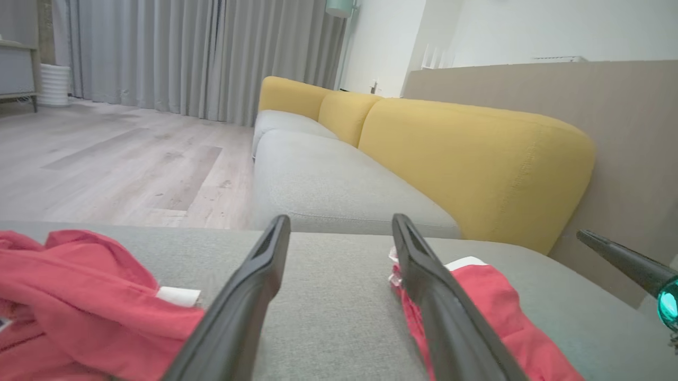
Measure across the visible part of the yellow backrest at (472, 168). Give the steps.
Real span: about 40.8 cm
Endpoints: (461, 229), (485, 108)
Apparent span = sqrt((485 - 461)^2 + (229 - 108)^2) = 123 px
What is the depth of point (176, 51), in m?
2.840
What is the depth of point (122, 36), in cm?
263.6
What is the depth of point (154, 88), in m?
2.911
